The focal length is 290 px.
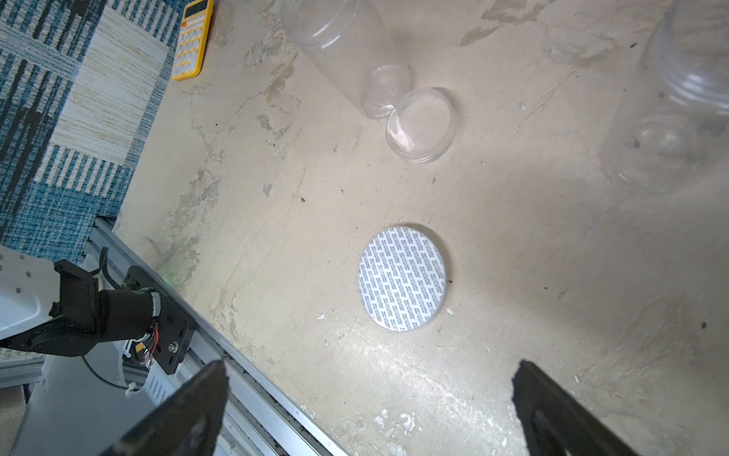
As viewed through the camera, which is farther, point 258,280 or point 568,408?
point 258,280

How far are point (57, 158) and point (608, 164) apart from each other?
81.7cm

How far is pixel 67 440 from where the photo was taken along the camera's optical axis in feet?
1.640

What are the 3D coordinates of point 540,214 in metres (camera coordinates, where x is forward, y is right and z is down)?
(0.218, 0.133, -0.010)

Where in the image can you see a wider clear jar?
(722,48)

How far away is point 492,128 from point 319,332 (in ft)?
0.790

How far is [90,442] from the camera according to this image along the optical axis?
466 mm

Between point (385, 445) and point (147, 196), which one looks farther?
point (147, 196)

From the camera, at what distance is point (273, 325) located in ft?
1.086

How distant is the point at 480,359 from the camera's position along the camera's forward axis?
22.3cm

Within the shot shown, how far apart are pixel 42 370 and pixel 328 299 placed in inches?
27.14

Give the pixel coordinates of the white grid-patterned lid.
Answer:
(404, 278)

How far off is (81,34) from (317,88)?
496 mm

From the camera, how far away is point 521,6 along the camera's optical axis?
0.250 metres

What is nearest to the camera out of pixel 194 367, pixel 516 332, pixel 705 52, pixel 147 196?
pixel 705 52

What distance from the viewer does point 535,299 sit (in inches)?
8.31

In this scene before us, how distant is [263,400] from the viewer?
324mm

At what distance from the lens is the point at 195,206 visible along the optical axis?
44.8cm

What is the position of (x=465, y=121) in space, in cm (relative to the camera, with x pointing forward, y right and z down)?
(25.9, 9.2, -9.0)
